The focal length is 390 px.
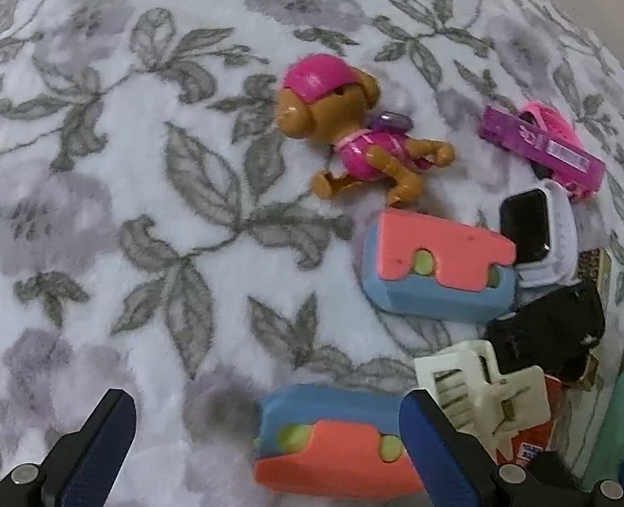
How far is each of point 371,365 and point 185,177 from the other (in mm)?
112

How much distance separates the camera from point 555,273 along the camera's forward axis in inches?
6.33

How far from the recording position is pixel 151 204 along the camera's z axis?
155 millimetres

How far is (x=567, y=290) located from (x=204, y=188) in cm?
17.3

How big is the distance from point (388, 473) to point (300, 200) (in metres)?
0.117

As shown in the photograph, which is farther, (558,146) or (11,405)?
(558,146)

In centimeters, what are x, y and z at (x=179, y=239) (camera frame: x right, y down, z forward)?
(-5.4, -0.6, 15.3)

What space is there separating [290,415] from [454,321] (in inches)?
3.27

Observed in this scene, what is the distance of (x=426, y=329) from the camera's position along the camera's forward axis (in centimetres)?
16.6

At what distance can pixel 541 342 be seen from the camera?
153 millimetres

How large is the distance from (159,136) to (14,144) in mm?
78

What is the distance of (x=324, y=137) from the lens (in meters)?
0.160

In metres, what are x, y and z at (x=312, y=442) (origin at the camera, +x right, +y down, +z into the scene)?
(0.001, 0.065, 0.124)

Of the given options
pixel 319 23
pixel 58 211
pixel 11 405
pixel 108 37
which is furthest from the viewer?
pixel 319 23

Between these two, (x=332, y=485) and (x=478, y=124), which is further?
(x=478, y=124)

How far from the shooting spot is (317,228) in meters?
0.167

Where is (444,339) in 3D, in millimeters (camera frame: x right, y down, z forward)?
(60, 37, 166)

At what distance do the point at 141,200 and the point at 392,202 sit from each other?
4.31 inches

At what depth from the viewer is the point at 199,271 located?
151mm

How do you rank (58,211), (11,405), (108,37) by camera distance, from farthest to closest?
1. (108,37)
2. (58,211)
3. (11,405)

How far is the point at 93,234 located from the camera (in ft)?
0.479

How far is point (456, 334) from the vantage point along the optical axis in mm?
168

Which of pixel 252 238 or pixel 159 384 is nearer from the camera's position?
pixel 159 384
